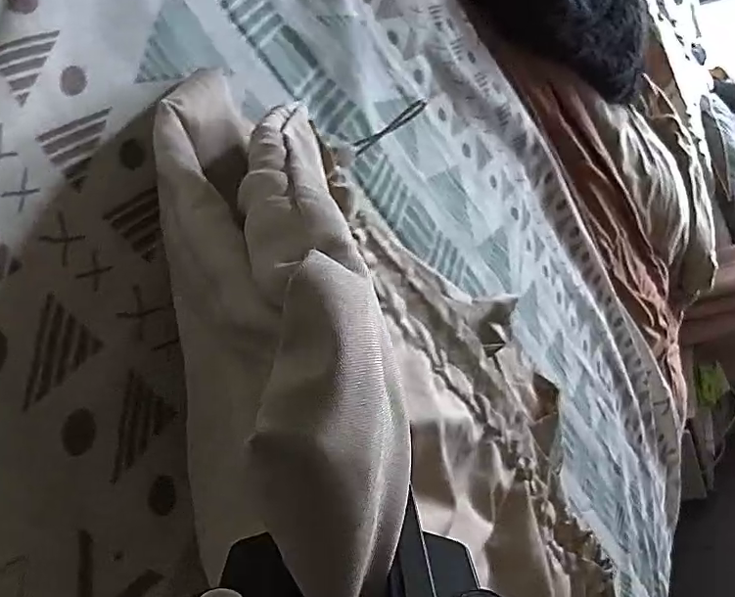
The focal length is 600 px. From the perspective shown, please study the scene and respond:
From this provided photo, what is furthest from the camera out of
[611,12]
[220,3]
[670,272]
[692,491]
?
[692,491]

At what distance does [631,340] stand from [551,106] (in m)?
0.369

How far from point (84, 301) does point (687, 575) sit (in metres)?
2.010

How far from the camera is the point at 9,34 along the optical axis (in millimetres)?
201

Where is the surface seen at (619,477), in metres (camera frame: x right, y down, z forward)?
(0.341, 0.236, 0.736)

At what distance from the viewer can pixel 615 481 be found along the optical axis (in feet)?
2.361

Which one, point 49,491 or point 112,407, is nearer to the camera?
point 49,491

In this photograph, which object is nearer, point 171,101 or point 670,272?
point 171,101

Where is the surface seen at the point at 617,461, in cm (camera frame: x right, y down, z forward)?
(33.9, 21.6, 74.3)

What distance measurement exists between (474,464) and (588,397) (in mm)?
369

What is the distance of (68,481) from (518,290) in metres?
0.472

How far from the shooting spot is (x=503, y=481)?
1.376 ft

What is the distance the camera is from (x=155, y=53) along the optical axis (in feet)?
0.911

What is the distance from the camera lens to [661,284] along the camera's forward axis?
1080 mm

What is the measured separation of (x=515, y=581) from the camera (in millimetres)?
404

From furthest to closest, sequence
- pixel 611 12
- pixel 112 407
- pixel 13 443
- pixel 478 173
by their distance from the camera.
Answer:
pixel 611 12 → pixel 478 173 → pixel 112 407 → pixel 13 443

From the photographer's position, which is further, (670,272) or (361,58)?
(670,272)

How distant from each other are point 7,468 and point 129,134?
15.9cm

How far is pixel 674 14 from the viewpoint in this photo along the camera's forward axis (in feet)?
5.271

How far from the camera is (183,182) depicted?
21.6cm

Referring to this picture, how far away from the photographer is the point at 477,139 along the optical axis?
59.4cm

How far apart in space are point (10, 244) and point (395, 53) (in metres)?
0.399

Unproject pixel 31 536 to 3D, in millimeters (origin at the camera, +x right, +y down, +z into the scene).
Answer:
(-113, 80, 169)
